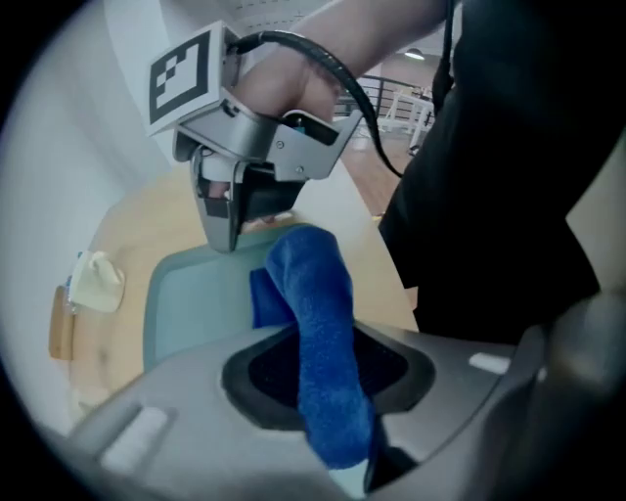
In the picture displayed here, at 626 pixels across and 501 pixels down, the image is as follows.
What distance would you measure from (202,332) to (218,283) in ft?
0.179

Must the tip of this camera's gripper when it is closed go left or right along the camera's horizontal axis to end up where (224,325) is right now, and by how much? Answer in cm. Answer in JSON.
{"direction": "left", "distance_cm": 9.8}

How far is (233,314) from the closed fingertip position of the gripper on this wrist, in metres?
0.092

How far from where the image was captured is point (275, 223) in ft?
0.596

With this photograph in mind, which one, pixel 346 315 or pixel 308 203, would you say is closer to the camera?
pixel 346 315

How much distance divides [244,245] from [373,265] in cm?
14.6

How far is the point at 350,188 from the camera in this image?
0.208m

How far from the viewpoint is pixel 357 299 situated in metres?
0.132

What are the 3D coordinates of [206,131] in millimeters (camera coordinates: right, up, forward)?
(-64, 69, 60)

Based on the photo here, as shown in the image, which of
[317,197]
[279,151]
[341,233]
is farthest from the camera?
[317,197]

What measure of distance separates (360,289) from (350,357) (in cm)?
6.7

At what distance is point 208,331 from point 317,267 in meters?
0.131

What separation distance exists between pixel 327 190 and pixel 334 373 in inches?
8.29

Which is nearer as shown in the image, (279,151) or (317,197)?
(279,151)

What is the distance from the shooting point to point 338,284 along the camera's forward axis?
0.321 feet

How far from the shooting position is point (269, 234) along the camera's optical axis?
160 mm

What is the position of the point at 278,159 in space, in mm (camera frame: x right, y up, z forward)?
(-26, 59, 86)

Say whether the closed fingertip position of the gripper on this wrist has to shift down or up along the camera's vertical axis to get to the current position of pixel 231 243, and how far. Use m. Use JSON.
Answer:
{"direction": "up", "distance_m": 0.059}

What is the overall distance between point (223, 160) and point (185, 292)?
155mm

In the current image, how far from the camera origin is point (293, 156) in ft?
0.285

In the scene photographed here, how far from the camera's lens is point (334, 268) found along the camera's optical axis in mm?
101

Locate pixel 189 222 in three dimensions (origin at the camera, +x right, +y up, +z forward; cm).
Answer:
(-20.8, 4.2, 19.3)

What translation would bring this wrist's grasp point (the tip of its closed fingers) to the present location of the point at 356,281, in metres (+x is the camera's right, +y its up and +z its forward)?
(0.031, 0.021, 0.031)

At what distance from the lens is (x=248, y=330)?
118mm

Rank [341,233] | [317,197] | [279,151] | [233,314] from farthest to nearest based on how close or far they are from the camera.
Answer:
1. [317,197]
2. [341,233]
3. [233,314]
4. [279,151]

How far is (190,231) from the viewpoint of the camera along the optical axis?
18.4 centimetres

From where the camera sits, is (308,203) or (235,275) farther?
(308,203)
